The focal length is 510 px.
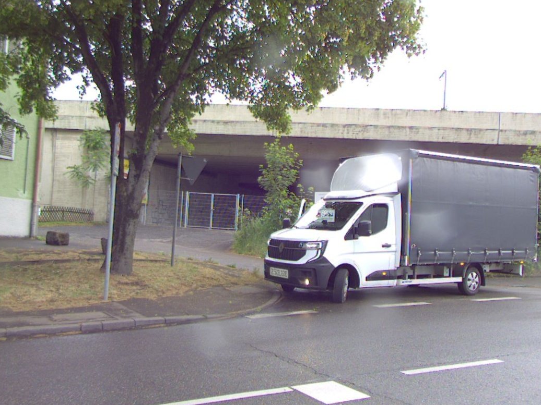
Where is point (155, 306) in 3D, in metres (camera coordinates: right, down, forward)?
(-1.96, 1.71, 8.54)

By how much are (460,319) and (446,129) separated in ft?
76.2

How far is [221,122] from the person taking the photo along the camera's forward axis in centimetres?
3086

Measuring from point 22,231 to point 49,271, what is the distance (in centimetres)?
799

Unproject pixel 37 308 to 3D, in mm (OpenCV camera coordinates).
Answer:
(-3766, 1641, 7939)

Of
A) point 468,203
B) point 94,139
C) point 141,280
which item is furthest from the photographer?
point 94,139

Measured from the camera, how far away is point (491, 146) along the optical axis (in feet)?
106

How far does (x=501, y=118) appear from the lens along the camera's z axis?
30094 millimetres

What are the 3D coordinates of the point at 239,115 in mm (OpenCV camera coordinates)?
(-1870, -5003, 30828)

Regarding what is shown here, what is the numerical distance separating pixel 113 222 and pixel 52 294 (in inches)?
95.7

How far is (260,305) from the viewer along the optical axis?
31.6ft

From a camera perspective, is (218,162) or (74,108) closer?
(74,108)

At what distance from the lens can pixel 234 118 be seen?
101ft

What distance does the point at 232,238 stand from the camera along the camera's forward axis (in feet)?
74.8

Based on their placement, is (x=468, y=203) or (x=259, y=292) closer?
(x=259, y=292)

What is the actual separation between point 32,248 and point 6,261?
8.35 ft

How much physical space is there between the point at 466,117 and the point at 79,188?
23.3 metres

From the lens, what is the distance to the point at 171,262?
12.6m

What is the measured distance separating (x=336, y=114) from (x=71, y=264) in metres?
22.0

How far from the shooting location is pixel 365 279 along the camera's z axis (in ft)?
36.8

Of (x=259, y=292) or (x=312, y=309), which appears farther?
(x=259, y=292)

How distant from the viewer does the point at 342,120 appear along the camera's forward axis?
1200 inches

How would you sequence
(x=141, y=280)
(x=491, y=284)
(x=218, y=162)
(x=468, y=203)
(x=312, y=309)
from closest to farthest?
(x=312, y=309)
(x=141, y=280)
(x=468, y=203)
(x=491, y=284)
(x=218, y=162)
